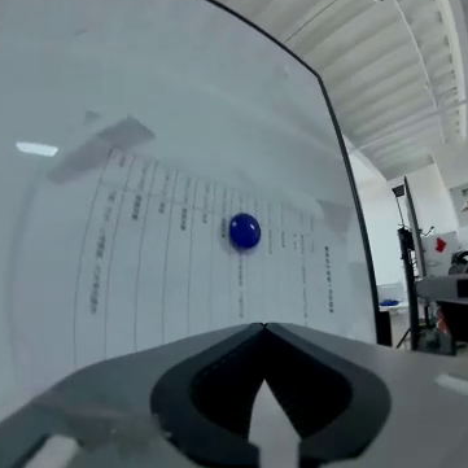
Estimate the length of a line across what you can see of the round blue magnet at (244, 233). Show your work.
True span ~ 2.9 cm
Edge pixels: (244, 213), (244, 250)
Span in pixels = 250 - 213 = 37 px
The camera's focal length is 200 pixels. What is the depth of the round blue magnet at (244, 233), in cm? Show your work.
Depth = focal length * true span / span in pixels = 200 * 2.9 / 37 = 15.7 cm
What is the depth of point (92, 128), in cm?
10.0
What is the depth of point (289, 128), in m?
0.25
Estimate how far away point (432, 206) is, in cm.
215.0
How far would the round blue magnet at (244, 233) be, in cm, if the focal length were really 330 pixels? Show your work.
Depth = focal length * true span / span in pixels = 330 * 2.9 / 37 = 25.9 cm
